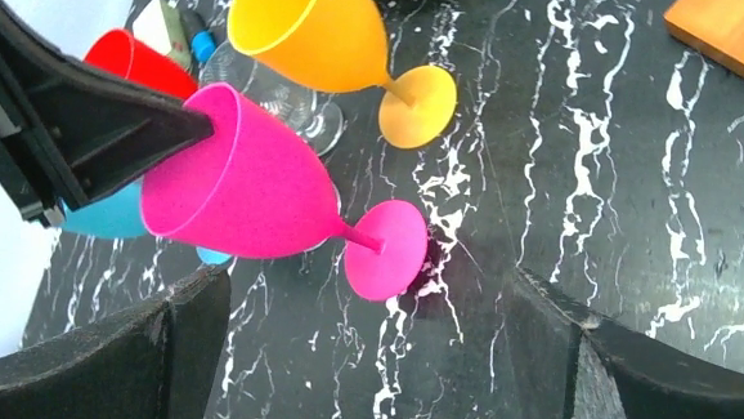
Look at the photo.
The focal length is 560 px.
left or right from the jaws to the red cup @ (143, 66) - Left.
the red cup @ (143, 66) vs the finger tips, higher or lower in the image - Higher.
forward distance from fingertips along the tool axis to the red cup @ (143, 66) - 0.282 m.
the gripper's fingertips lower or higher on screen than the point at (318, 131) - Lower.
